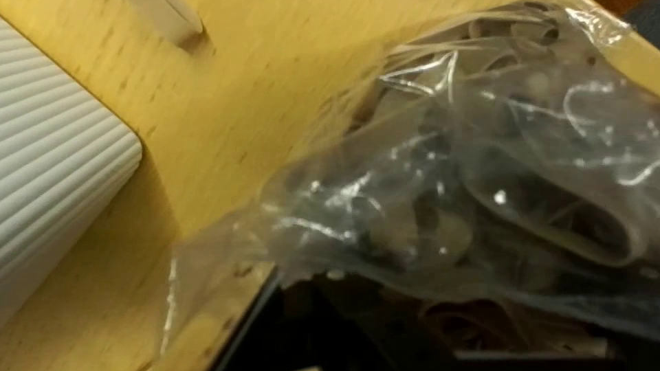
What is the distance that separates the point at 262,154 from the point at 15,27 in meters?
0.140

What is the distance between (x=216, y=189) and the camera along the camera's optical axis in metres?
0.300

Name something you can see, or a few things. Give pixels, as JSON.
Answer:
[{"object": "bag", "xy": [595, 117]}]

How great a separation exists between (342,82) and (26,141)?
0.143 m

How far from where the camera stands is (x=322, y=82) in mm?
266

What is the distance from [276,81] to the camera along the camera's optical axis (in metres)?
0.270

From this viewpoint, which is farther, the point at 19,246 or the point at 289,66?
the point at 289,66

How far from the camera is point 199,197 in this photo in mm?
303

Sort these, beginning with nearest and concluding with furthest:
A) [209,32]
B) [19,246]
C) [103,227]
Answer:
[19,246]
[209,32]
[103,227]

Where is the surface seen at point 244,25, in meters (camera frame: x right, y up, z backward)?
(-0.043, 0.081, -0.261)

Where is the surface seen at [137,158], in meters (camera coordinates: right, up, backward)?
(-0.104, 0.015, -0.284)

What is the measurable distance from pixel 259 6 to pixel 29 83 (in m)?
0.113

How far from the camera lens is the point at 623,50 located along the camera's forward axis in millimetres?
238

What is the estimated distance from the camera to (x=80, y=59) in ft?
0.918

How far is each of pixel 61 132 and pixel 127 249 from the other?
0.103 m

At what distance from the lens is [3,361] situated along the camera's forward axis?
37.2 cm

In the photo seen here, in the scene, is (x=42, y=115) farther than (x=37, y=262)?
Yes

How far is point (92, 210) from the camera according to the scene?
0.258 m
